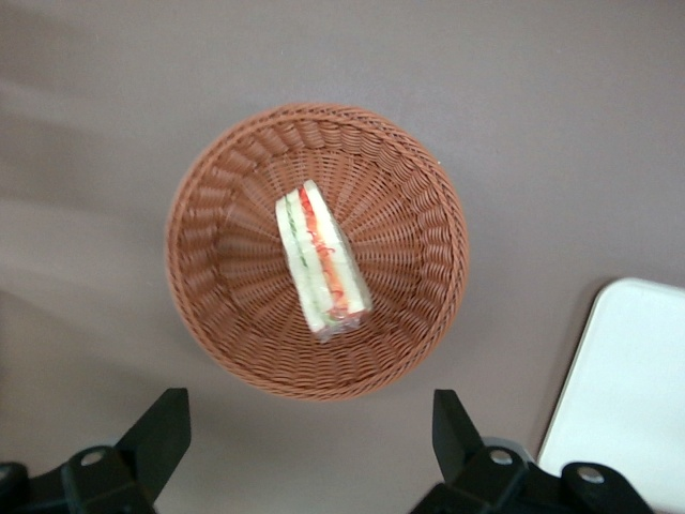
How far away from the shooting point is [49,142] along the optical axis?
1.416 feet

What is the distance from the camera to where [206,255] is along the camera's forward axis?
1.418 ft

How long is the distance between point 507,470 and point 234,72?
1.405 ft

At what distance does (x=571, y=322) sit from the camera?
47.1cm

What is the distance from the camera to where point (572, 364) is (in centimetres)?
47.7

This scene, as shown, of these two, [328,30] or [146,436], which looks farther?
[328,30]

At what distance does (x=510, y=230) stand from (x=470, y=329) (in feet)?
0.39

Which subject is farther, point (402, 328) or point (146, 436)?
point (402, 328)

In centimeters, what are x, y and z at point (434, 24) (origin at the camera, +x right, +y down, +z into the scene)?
(8.8, -23.6, 40.9)

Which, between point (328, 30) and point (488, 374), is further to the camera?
point (488, 374)

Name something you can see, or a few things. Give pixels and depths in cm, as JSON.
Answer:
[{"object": "basket", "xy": [412, 198], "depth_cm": 42.3}, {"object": "sandwich", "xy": [321, 262], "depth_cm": 35.6}, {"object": "tray", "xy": [630, 397], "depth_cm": 48.6}]

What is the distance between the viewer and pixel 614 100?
0.42 m

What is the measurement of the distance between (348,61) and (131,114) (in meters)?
0.23

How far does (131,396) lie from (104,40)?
39.0 cm

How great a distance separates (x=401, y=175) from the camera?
1.344 ft

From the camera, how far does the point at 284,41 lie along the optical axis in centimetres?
41.2

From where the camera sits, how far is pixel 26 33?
0.41m

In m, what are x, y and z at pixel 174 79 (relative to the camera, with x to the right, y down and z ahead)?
(-0.173, -0.186, 0.419)
